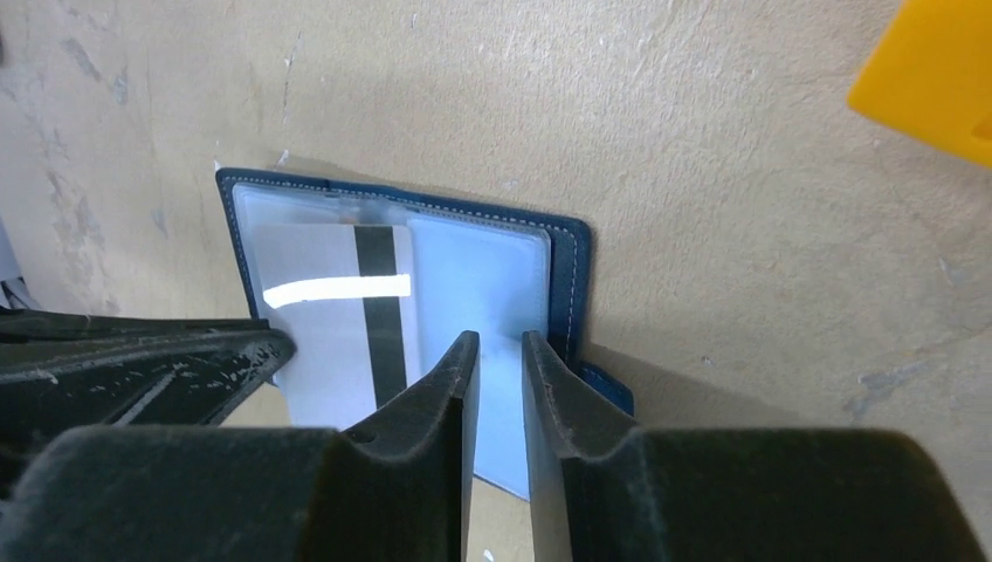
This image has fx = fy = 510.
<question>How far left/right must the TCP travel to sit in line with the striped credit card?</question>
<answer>57 mm left</answer>
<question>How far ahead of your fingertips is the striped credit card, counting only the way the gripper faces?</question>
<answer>33 mm</answer>
